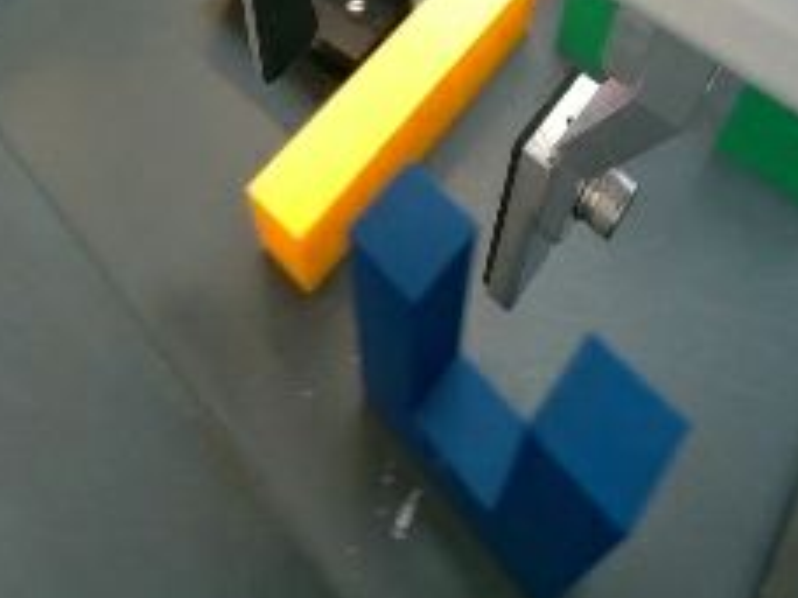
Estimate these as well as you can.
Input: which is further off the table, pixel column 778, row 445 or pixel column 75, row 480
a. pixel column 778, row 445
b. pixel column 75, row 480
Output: b
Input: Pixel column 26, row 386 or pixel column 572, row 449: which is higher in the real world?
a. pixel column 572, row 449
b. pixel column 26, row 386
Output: a
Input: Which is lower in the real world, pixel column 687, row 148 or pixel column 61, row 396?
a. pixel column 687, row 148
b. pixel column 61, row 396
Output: a
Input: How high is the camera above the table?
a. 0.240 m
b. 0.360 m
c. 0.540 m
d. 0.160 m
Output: a
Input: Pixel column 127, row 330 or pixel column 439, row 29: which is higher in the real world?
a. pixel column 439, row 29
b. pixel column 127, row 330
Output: a
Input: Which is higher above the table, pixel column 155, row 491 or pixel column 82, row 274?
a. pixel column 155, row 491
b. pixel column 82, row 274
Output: a
